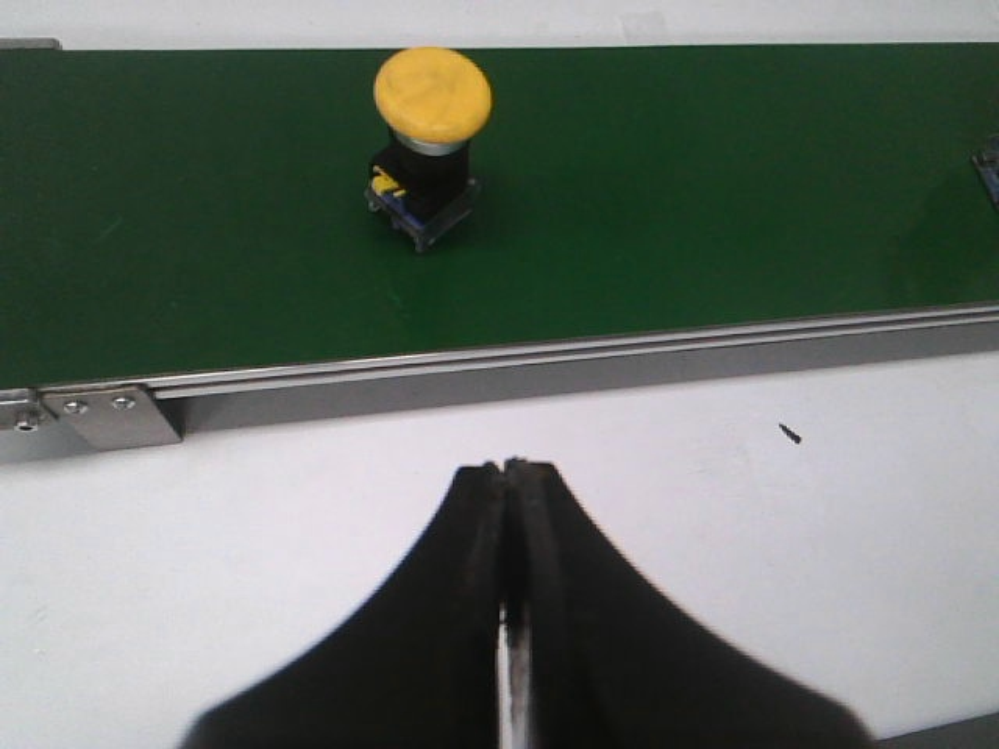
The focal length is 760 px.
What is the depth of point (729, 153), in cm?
35.2
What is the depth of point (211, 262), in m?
0.292
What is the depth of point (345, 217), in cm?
30.8
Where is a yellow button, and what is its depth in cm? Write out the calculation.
Location: (431, 92)
Edges: (375, 95), (490, 95)
Apparent size = 490 − 375 = 115 px
Physical size ≈ 3.7 cm
Distance = focal length × physical size / apparent size = 760 × 3.7 / 115 = 24.5 cm
